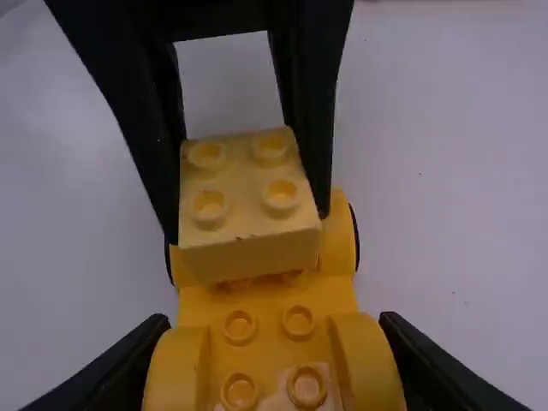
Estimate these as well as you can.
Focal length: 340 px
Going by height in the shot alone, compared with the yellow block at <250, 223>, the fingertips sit lower.
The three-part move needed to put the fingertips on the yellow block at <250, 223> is 6 millimeters left, 36 millimeters up and 1 millimeter back.
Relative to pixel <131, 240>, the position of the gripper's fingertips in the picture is lower.
